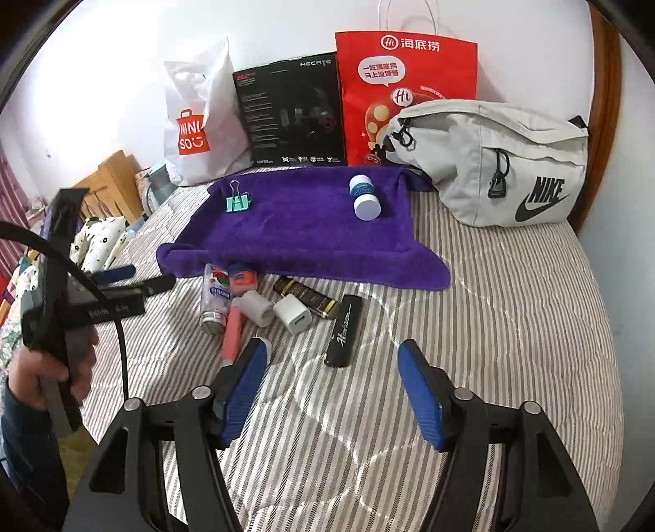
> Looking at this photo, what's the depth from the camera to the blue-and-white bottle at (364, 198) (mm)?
325 mm
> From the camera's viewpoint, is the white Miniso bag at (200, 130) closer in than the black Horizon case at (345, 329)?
no
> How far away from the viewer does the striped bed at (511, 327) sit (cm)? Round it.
23 cm
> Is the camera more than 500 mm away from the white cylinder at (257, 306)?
no
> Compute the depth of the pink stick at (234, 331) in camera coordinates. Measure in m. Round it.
0.25 m
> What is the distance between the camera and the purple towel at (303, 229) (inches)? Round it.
14 in
